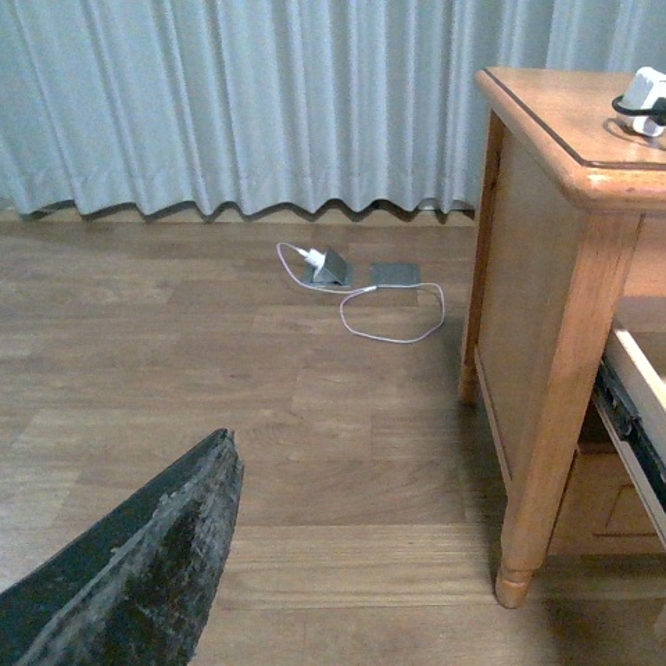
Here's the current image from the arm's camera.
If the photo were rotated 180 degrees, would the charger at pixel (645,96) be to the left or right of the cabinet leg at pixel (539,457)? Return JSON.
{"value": "left"}
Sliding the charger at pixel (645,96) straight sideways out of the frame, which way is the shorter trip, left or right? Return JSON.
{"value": "right"}
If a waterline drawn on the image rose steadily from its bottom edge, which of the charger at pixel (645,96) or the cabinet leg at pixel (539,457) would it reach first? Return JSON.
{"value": "the cabinet leg"}
